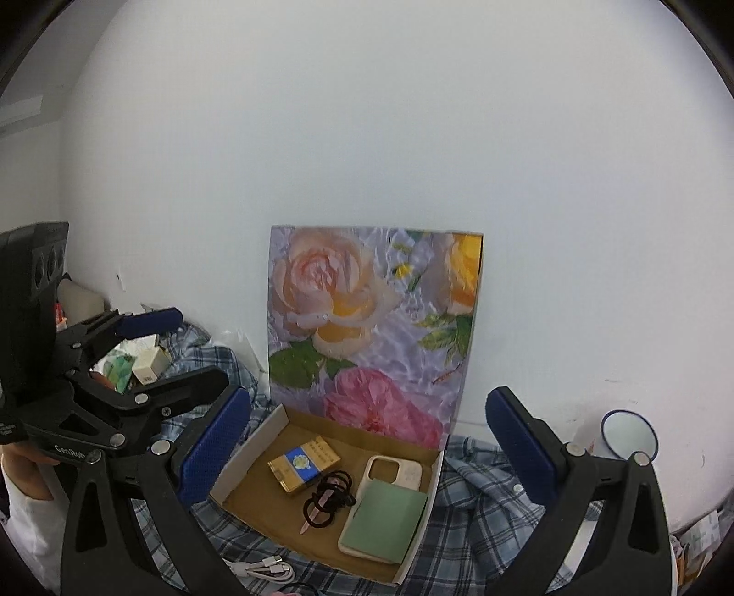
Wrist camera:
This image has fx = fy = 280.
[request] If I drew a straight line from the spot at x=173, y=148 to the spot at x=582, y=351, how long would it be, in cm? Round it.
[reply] Just about 83 centimetres.
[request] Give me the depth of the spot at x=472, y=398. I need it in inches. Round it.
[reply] Around 15 inches.
